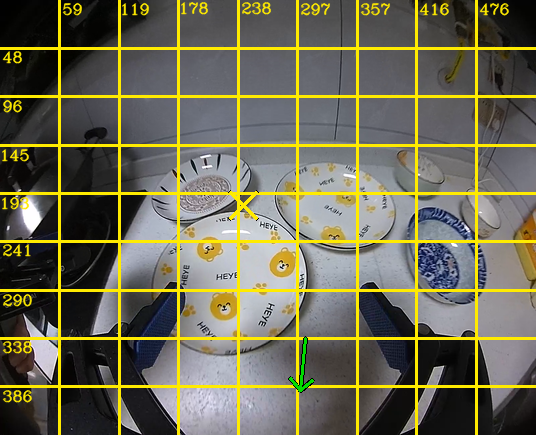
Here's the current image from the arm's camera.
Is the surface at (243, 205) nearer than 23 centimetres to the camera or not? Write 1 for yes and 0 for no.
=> 0
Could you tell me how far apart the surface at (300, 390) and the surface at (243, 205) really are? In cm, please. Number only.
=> 28.7
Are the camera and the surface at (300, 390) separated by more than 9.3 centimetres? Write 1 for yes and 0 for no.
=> 1
